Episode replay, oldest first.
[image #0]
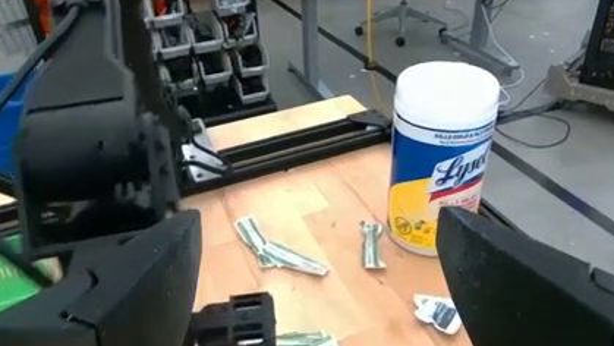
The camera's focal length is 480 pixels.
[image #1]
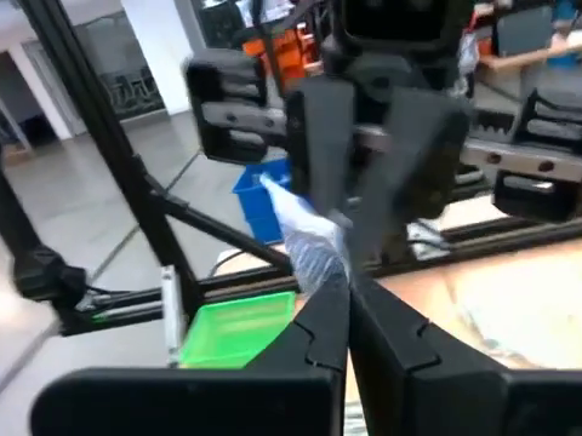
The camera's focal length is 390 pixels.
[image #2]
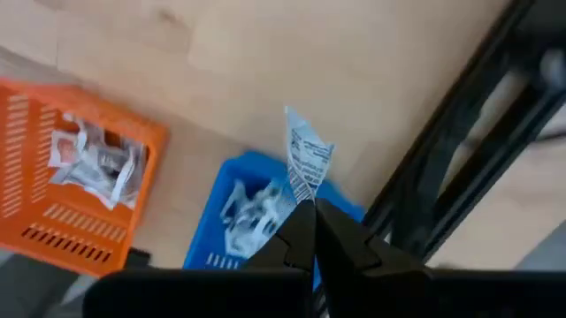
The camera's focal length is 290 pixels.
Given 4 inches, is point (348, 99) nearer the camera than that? No.
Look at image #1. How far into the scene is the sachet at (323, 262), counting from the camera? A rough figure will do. Approximately 5 inches.
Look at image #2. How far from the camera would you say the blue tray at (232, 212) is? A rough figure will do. Approximately 11 inches.
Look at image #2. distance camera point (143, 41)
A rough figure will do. Approximately 9 inches.
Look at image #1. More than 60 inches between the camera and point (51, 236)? Yes.
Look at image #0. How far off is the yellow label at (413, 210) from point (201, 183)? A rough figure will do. Approximately 12 inches.
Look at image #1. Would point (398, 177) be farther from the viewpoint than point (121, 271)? No.
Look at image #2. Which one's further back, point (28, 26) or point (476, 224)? Point (476, 224).
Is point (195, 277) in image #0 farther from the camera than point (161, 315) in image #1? No.
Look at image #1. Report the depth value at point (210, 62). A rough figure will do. Approximately 7 inches.
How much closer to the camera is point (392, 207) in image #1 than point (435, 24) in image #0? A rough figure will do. 132 inches.
